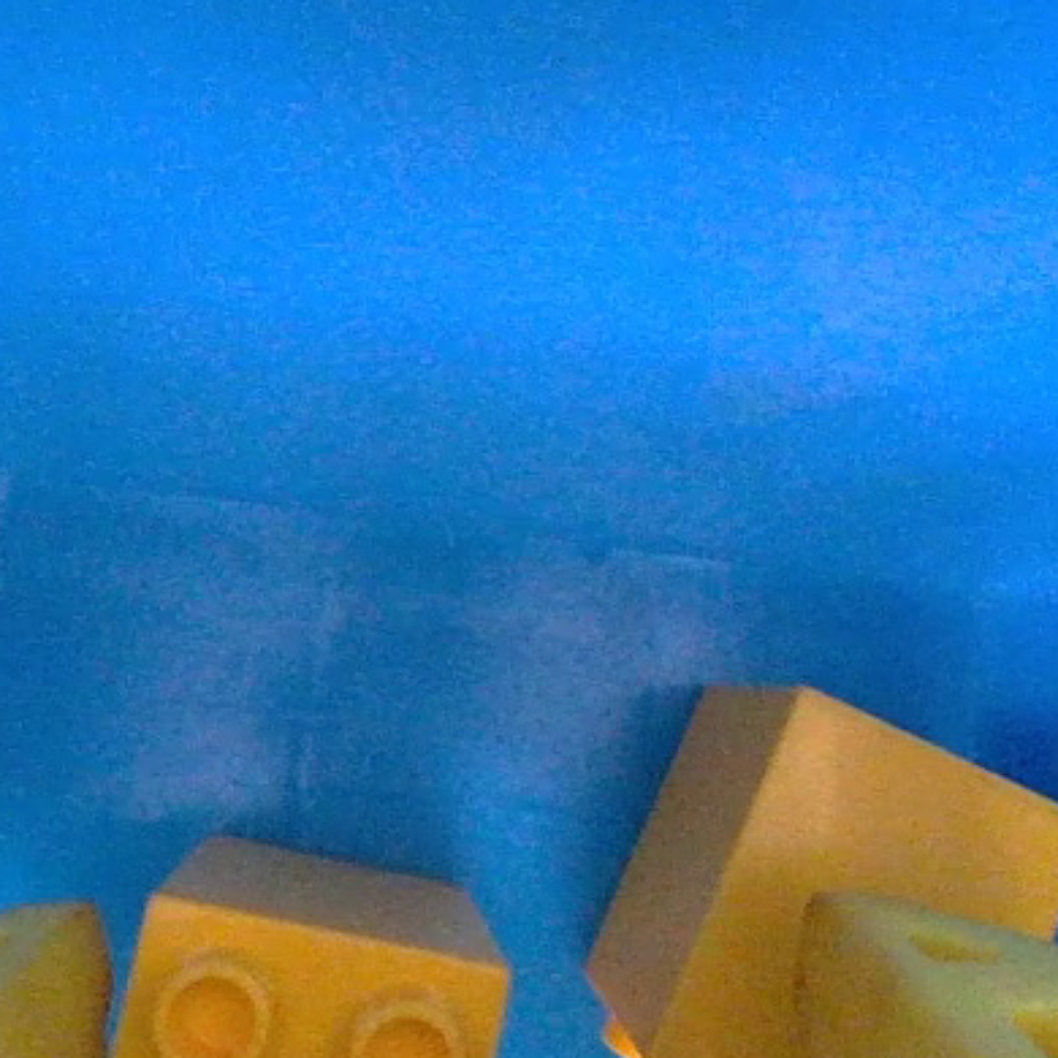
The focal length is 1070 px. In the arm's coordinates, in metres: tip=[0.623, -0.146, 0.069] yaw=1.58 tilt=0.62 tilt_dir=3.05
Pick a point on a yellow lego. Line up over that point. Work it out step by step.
Yellow lego: at (299, 1021)
Spot straight below the gripper: (448, 958)
Error right in the picture: about -0.013 m
Error up in the picture: about -0.004 m
Picture right, in the arm's axes = (cos(yaw), sin(yaw)) = (cos(1.58), sin(1.58)) = (-0.009, 1.000)
Picture up, in the arm's axes = (-sin(yaw), cos(yaw)) = (-1.000, -0.009)
Move = error right * picture right + error up * picture up = -0.013 * (-0.009, 1.000) + (-0.004) * (-1.000, -0.009) = (0.004, -0.013) m
New position = tip + move = (0.623, -0.146) + (0.004, -0.013) = (0.627, -0.159) m
Length of the move = sqrt(0.004^2 + (-0.013)^2) = 0.014 m
Lined up already (within 0.02 m)? 0.014 < 0.02, so yes
